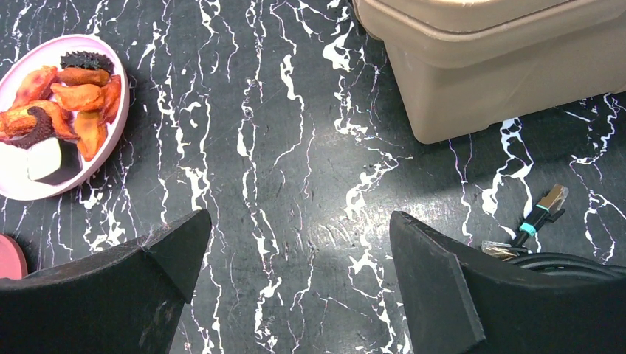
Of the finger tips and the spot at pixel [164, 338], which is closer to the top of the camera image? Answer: the finger tips
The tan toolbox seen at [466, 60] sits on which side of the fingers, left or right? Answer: right
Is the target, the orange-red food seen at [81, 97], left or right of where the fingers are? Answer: left
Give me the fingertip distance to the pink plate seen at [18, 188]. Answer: 14.7 in
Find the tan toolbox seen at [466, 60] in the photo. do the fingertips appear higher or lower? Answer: lower
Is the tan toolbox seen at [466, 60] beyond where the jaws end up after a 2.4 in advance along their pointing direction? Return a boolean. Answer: false
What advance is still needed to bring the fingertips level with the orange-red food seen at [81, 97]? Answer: 8.3 in
